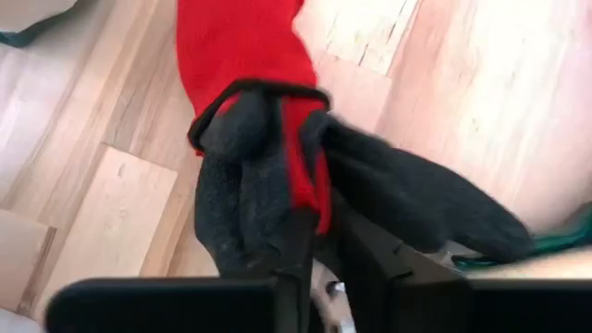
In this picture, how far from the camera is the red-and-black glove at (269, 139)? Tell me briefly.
Depth: 110 millimeters.
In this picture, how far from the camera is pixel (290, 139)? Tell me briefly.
Depth: 110 millimeters.
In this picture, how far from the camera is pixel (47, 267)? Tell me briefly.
Depth: 159 millimeters.
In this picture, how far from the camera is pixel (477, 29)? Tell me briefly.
Depth: 172 millimeters.
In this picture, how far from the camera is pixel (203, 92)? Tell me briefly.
Depth: 133 millimeters.
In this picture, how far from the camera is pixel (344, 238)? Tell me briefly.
Depth: 90 millimeters.
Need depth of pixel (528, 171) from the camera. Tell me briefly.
169 millimeters or so.
